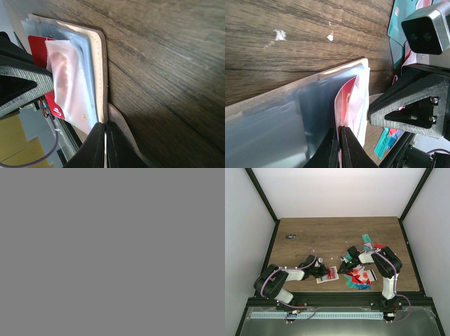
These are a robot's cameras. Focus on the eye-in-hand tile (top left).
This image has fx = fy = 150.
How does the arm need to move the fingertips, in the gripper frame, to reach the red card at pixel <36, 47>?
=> Left: 53 millimetres, up: 45 millimetres, forward: 37 millimetres.
